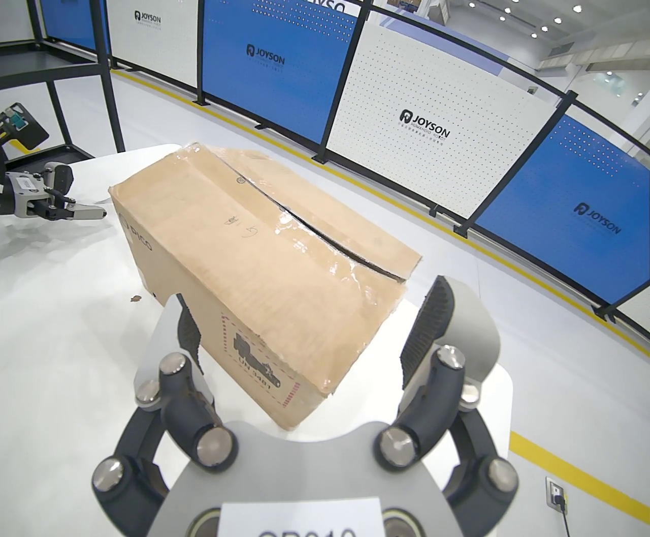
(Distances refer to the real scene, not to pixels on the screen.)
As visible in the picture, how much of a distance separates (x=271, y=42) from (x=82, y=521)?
274.2 centimetres

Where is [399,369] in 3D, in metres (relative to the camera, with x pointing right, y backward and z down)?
(0.140, -0.394, 0.164)

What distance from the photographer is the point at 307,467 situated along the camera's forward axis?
0.179ft

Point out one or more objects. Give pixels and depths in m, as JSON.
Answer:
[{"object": "brown cardboard box", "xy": [264, 253], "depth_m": 0.257}, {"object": "small brown scrap", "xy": [135, 299], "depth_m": 0.359}]

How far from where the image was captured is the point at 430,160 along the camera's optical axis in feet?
6.505

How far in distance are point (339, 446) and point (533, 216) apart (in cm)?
254.6

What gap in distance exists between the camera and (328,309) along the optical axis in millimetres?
236

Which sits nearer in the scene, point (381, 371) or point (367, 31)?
point (381, 371)

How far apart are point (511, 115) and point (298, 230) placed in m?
2.182

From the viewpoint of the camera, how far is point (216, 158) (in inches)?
12.06

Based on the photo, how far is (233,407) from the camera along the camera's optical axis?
0.304 metres

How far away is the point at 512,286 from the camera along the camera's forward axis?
1.771 m

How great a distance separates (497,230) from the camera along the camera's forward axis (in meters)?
2.015

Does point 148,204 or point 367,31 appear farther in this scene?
point 367,31

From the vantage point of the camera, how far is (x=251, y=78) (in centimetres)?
218.8

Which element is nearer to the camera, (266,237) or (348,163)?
(266,237)

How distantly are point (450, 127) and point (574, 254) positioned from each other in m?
1.437

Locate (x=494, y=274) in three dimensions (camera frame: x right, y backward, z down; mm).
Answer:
(1396, -1808, 46)
